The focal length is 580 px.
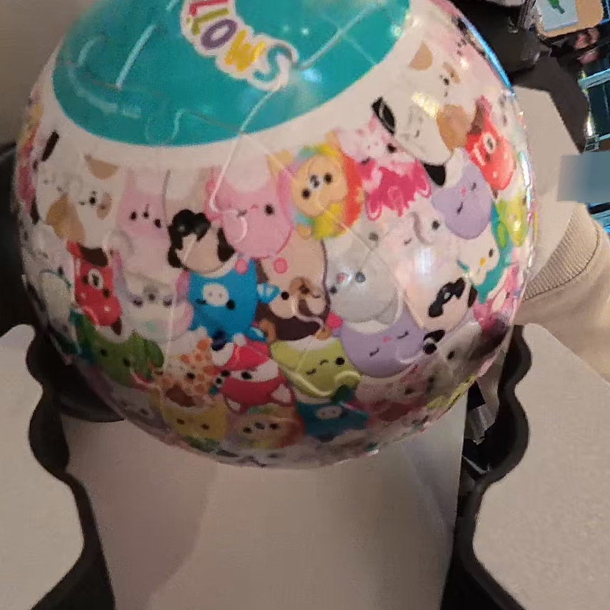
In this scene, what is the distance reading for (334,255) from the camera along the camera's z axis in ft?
0.32

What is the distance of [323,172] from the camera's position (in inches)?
3.81

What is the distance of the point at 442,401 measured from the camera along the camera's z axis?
0.12m

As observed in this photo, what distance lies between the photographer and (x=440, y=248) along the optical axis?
4.08 inches

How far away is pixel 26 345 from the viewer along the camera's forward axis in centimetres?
10.9

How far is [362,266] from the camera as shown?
99 mm

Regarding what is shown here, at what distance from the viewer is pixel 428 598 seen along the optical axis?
1.309 feet
